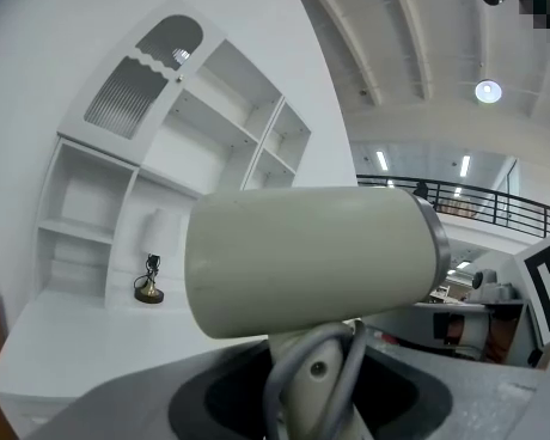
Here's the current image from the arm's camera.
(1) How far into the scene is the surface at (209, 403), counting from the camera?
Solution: 4.2 cm
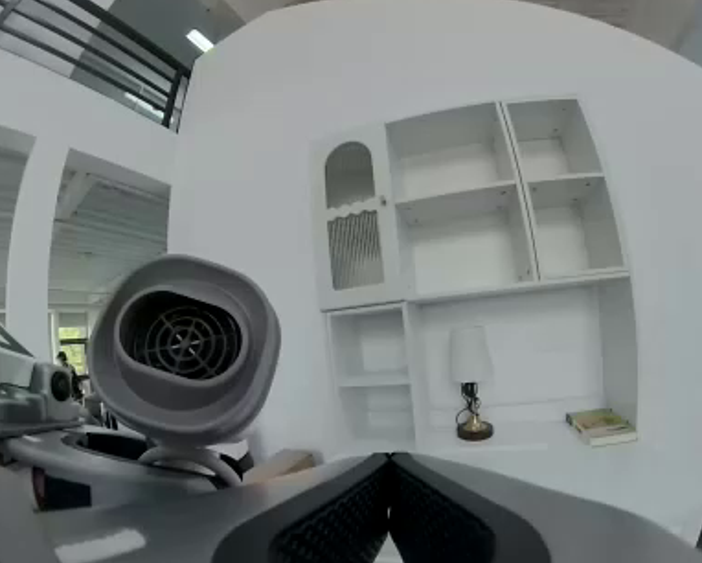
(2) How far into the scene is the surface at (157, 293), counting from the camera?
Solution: 9.7 cm
